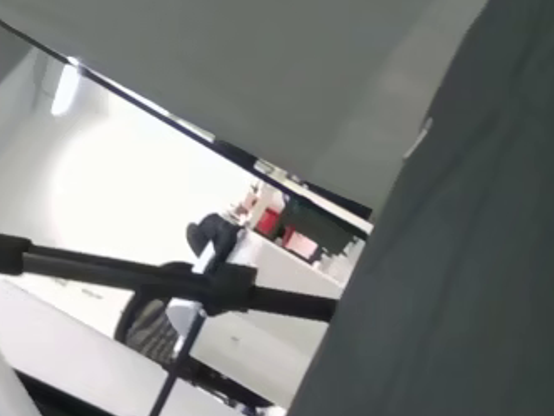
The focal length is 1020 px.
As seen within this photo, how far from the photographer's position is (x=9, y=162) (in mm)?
6416

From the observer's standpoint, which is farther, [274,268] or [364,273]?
[274,268]

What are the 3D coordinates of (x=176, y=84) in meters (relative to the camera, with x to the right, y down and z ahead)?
(-0.197, -0.243, 2.010)

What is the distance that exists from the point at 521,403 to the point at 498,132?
10.31 inches

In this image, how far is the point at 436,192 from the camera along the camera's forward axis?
1.974 feet

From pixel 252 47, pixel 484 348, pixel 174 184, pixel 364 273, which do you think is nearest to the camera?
pixel 484 348

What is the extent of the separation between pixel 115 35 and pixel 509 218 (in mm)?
1615

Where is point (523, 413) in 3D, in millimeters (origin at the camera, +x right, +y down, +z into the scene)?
(68, 57, 282)

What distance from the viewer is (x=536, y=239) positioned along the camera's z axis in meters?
0.357

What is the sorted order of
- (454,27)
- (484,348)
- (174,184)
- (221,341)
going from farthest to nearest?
(174,184)
(221,341)
(454,27)
(484,348)

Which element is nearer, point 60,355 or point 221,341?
point 60,355

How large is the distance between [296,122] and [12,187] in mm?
4700

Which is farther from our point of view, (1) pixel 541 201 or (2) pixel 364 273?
(2) pixel 364 273

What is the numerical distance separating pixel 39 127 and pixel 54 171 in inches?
11.48

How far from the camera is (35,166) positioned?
6.435 m

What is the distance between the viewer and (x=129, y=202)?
21.153 feet

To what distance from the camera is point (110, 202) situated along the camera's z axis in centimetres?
644.0

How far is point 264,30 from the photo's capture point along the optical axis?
1.791 m

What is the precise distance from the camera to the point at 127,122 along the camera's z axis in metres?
6.534

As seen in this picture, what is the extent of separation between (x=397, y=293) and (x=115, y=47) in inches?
59.70

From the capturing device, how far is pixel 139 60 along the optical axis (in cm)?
198.4

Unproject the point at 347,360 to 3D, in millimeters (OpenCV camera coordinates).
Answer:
(40, 85, 573)

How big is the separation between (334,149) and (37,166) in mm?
4687
